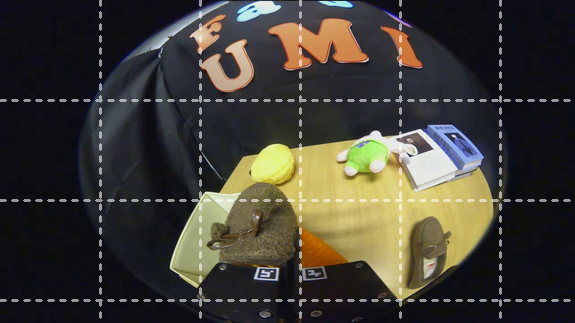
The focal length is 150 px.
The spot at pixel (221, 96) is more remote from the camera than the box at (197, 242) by 0.383 m.
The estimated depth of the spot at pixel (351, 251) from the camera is 0.271 m.
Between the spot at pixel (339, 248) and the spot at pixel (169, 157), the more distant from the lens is the spot at pixel (169, 157).
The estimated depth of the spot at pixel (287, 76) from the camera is 0.517 m.
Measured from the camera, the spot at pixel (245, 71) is 0.515 m away.
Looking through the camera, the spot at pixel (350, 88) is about 0.507 m away.
